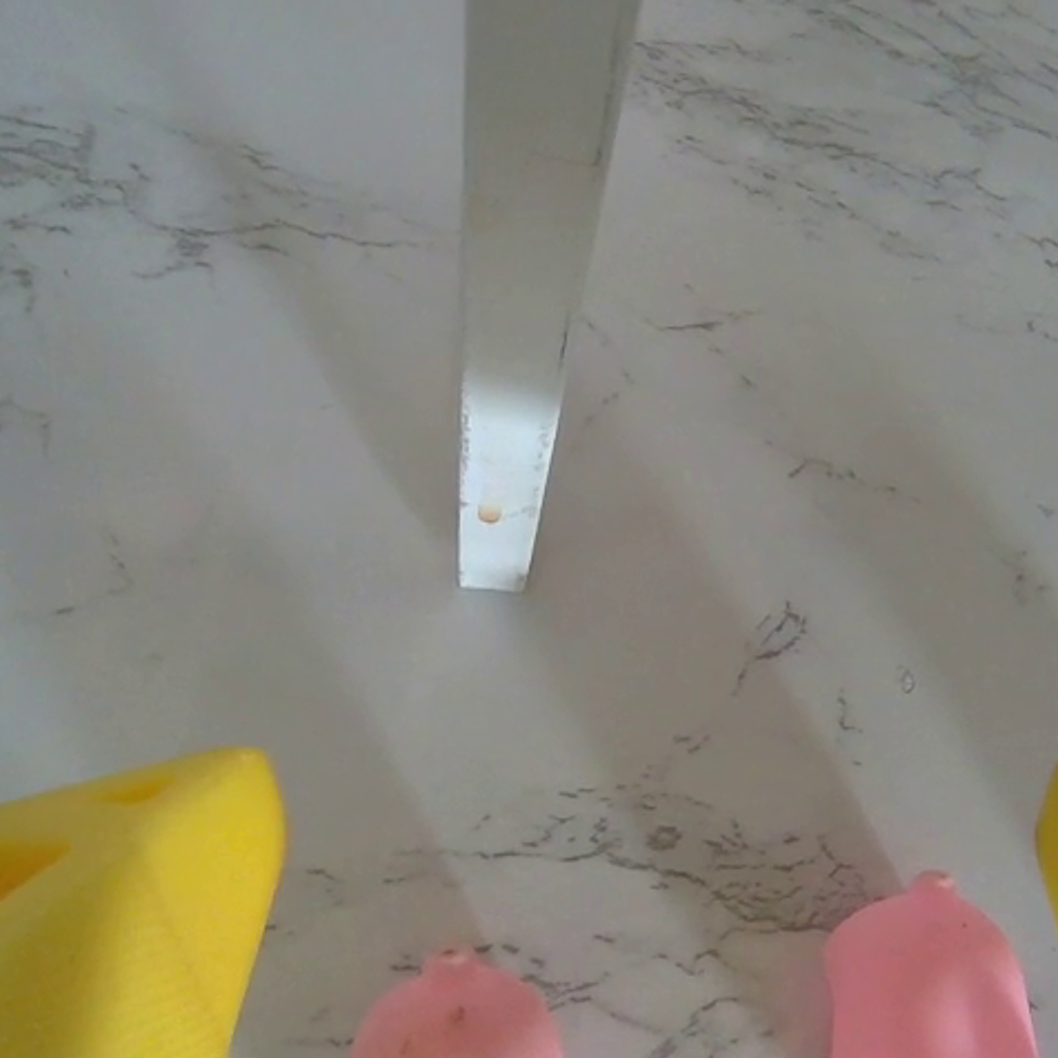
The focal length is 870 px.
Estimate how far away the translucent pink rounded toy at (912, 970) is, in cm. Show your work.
True span ≈ 2.9 cm
Edges: (827, 970), (1019, 970)
Apparent span = 1019 - 827 = 192 px
Depth = focal length * true span / apparent span = 870 * 2.9 / 192 = 13.1 cm
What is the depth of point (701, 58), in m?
0.23
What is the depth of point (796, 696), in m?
0.17
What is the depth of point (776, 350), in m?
0.20
